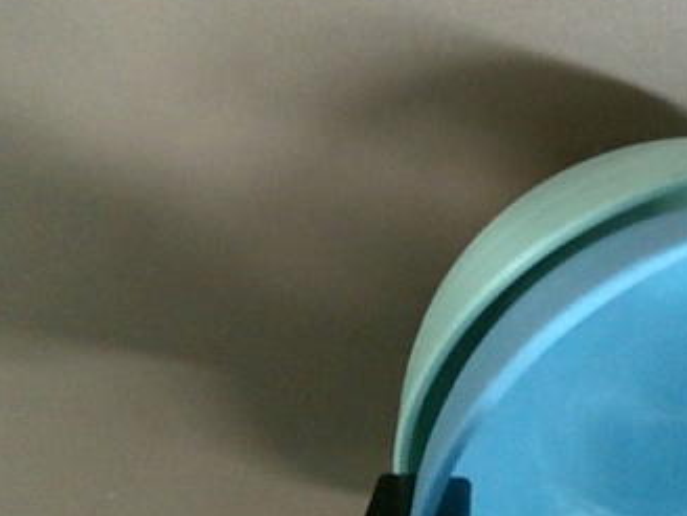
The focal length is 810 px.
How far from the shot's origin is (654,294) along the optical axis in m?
0.168

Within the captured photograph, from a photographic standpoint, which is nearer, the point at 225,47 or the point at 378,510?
the point at 378,510

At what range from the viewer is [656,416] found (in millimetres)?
182

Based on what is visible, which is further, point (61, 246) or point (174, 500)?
point (174, 500)

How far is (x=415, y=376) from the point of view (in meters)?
0.157

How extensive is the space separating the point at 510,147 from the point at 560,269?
6.4 centimetres

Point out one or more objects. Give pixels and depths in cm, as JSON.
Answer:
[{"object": "round matte pale sage-green bowl", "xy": [518, 280], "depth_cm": 14.8}]

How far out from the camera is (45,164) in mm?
189

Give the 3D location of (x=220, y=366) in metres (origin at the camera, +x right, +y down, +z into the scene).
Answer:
(-0.031, 0.028, 0.219)

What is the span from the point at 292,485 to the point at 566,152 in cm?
12.5

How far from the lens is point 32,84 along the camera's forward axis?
180 millimetres

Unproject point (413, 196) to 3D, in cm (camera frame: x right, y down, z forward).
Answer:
(1.7, -1.5, 19.7)

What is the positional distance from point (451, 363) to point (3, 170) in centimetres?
10.9

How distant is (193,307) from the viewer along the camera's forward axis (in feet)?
0.688

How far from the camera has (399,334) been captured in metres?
0.217

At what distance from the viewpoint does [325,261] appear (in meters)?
0.205

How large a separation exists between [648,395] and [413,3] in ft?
0.339

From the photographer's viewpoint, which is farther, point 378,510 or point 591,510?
point 591,510
